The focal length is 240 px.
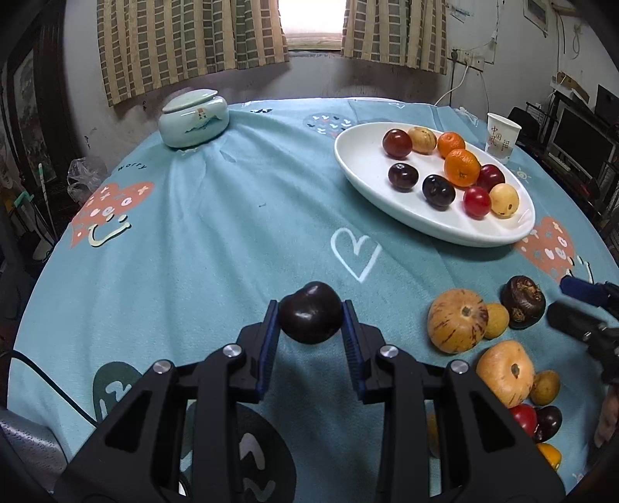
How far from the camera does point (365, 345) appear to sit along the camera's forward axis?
0.276 ft

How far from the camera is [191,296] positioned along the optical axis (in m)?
0.156

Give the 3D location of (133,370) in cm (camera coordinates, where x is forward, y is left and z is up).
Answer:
(11.1, 12.0, -8.5)

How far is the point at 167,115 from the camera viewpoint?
0.313 m

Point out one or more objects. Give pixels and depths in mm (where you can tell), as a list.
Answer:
- lidded pale-green ceramic jar (194, 118): 318 mm
- dark purple plum (311, 312): 104 mm
- white oval plate (359, 170)
- paper cup (501, 137)
- black cable (47, 379)

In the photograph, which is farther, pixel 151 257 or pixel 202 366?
pixel 151 257

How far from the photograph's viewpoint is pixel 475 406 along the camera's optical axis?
49mm

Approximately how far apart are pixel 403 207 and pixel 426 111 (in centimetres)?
46.5

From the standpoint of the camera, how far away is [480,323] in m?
0.107

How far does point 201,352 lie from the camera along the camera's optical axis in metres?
0.128

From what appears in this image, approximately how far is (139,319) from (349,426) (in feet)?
0.527

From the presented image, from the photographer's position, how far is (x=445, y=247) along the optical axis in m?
0.184

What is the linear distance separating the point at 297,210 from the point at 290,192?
0.031 m

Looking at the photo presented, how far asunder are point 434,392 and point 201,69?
41.02 inches

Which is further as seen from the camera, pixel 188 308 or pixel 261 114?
pixel 261 114

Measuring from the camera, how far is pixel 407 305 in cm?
15.0

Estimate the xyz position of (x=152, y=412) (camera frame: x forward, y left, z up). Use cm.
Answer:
(4.3, 4.4, -4.7)

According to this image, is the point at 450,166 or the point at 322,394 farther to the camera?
the point at 450,166
